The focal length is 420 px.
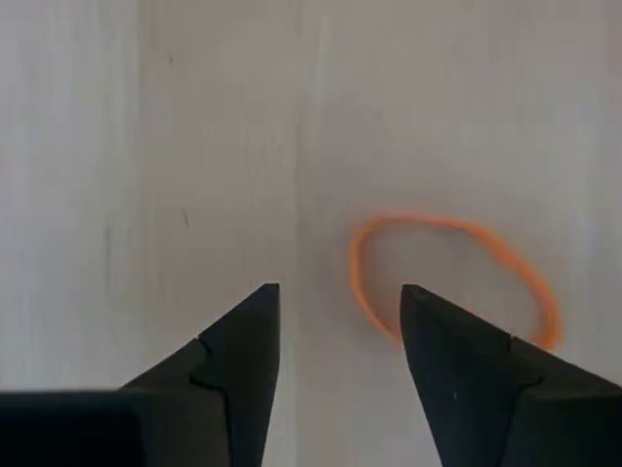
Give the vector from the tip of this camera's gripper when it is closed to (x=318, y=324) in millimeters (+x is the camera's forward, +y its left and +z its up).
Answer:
(24, 7, -11)

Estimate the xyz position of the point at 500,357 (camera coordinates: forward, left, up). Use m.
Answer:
(0.069, -0.031, -0.020)

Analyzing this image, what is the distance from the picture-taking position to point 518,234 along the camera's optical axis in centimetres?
13.2

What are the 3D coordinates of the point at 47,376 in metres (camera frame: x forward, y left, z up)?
(0.132, 0.084, -0.046)

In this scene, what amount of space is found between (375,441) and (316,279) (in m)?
0.06

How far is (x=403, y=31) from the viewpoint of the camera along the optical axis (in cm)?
12.5

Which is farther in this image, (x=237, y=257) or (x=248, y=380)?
(x=237, y=257)

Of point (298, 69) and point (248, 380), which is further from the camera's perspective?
point (298, 69)

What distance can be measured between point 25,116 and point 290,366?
11.1 centimetres

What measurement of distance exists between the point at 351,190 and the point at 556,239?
2.62 inches

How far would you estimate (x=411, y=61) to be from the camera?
0.13 m

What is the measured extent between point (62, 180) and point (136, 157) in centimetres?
2.4

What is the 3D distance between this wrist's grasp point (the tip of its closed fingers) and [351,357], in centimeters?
3.3

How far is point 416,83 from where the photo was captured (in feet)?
0.42

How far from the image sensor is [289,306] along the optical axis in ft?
0.43

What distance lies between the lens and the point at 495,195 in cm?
13.0

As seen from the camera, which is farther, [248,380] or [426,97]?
[426,97]

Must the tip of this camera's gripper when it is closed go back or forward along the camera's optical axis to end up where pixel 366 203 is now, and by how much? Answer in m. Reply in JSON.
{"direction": "forward", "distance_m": 0.020}

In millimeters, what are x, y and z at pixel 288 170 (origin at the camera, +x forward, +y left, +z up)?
(128, 7, 19)

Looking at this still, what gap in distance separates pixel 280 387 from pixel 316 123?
0.273ft

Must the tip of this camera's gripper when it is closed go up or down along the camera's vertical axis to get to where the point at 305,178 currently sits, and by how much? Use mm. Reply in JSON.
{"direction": "up", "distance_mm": 35}

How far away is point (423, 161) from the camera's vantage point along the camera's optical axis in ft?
0.42

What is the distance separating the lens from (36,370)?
0.432 feet

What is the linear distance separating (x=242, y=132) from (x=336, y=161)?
0.03 metres

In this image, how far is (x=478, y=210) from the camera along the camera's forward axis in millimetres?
131
